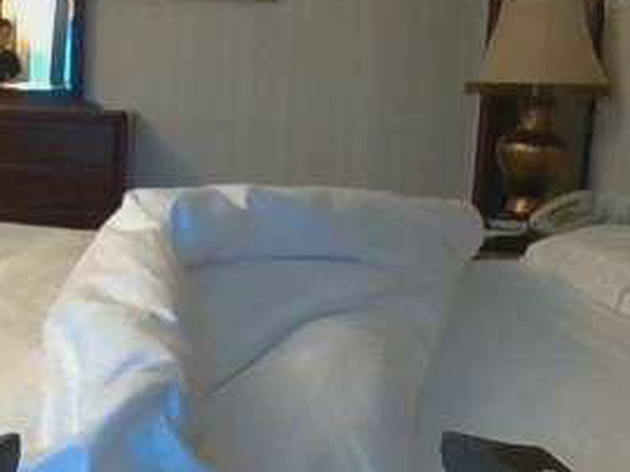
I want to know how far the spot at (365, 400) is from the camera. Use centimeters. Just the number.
86.0

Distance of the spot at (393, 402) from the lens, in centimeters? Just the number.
89.2

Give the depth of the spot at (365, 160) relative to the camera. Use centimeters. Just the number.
419.6

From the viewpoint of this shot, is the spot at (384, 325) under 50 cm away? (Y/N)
N

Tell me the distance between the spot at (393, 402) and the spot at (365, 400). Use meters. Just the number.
0.043

